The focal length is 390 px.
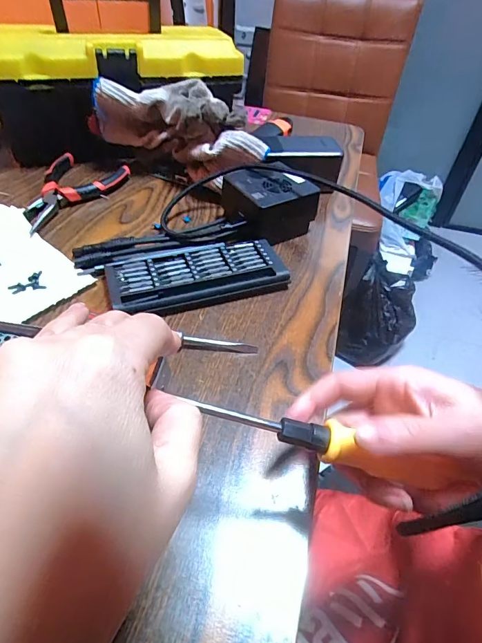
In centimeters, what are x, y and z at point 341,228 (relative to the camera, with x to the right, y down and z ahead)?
(11.2, -10.4, 43.4)

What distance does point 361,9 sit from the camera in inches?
38.46

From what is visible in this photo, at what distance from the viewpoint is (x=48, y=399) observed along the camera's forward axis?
3.89 inches

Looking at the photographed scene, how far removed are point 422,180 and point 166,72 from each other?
4.367ft

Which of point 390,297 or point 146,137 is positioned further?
point 390,297

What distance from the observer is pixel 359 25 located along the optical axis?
1001 mm

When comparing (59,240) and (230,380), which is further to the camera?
(59,240)

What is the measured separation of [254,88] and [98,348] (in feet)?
6.065

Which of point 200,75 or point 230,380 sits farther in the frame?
point 200,75

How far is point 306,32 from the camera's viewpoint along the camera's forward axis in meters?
1.058

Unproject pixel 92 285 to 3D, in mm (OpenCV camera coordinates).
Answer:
(-130, -31, 340)

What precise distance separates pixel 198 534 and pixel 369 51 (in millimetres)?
1259

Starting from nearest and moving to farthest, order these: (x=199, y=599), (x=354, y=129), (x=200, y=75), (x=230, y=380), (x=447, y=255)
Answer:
(x=199, y=599), (x=230, y=380), (x=200, y=75), (x=354, y=129), (x=447, y=255)

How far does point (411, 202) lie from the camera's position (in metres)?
1.544

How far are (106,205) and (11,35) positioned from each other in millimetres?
197

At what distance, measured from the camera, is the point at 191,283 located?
1.104ft

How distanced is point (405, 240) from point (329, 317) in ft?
4.214

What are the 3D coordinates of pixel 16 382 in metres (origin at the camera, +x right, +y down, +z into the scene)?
(-0.058, 0.016, 0.101)

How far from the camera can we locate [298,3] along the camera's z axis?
1.018 metres

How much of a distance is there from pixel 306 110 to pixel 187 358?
116.2 centimetres

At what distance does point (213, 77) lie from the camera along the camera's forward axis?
18.14 inches

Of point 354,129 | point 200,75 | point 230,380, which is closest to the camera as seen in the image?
point 230,380

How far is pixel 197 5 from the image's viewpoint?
1252 mm
